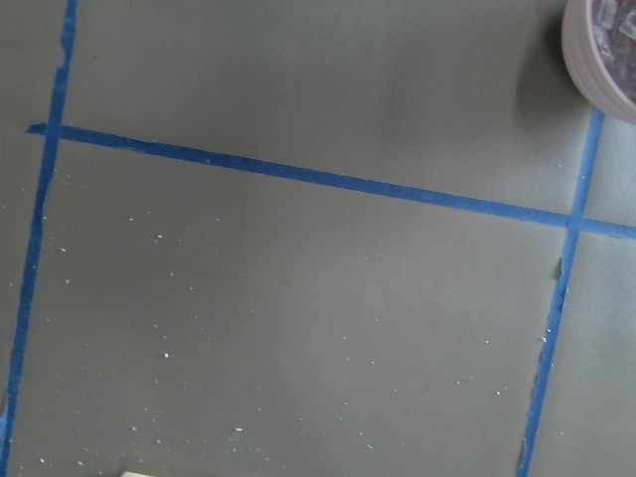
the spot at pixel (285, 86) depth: 340 mm
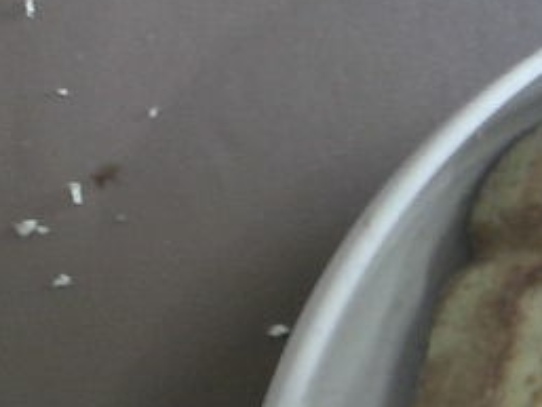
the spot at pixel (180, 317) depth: 179 mm
